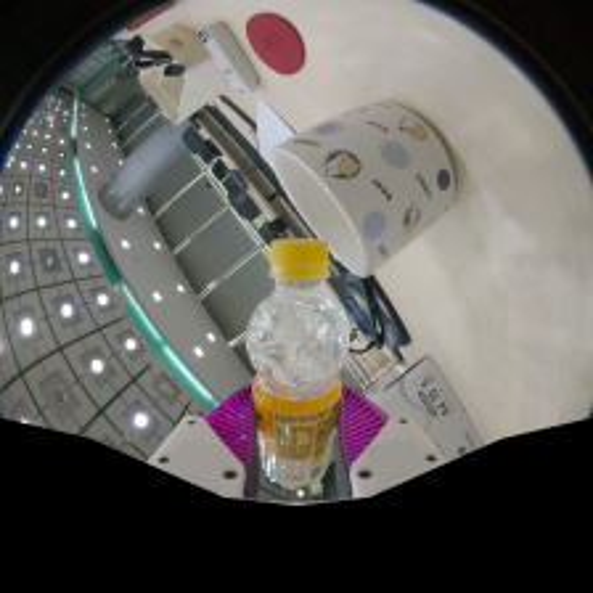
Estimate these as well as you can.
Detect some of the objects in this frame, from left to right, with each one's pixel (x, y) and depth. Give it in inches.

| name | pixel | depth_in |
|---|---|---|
| gray cylinder | [133, 181] | 121.5 |
| black eyeglasses | [366, 300] | 16.7 |
| white patterned bucket | [369, 181] | 3.3 |
| white box | [422, 393] | 13.6 |

